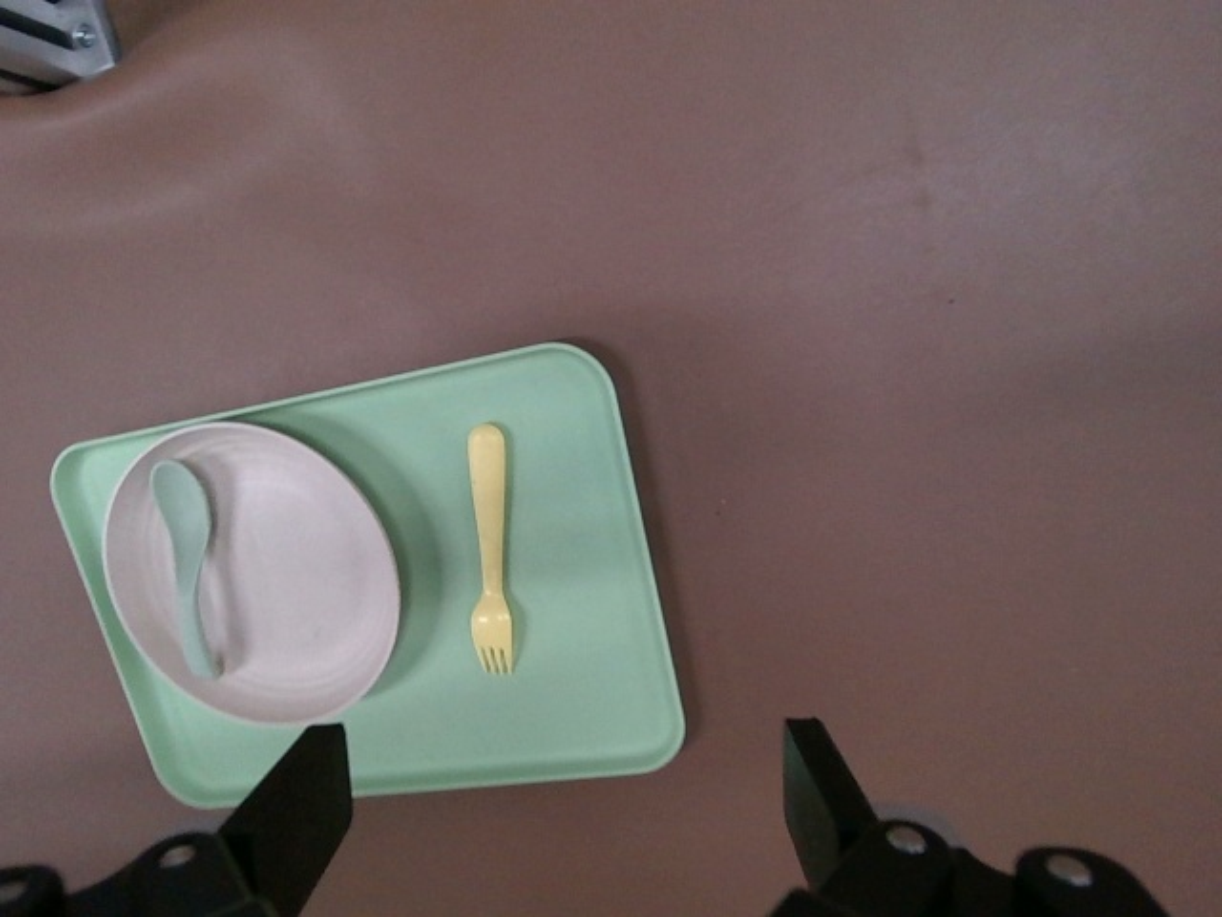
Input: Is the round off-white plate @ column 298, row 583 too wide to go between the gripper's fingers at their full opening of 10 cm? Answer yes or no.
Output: yes
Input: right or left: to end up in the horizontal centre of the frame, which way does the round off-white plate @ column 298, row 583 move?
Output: right
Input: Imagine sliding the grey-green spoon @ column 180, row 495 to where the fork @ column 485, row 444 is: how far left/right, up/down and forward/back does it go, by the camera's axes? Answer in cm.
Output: right by 19.1 cm, up by 3.1 cm, back by 2.5 cm
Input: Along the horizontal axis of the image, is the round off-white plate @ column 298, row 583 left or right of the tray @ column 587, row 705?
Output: left
